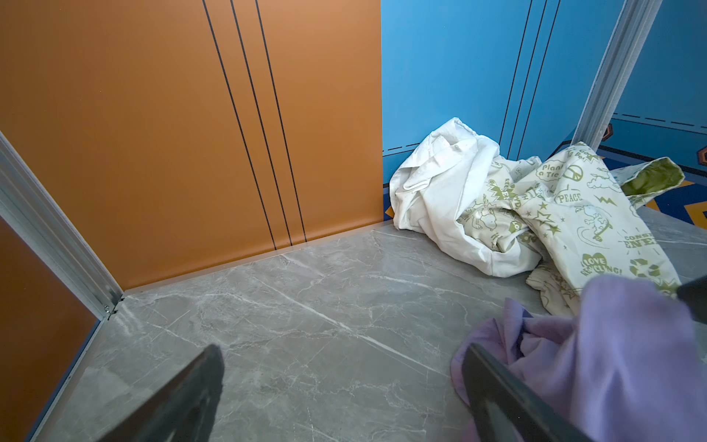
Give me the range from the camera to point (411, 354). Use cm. 34.0
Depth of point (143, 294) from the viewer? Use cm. 48.1
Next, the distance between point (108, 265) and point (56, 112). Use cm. 26.9
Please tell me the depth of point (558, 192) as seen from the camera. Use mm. 399
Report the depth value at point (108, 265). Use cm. 49.1
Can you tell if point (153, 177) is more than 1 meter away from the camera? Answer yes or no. No.
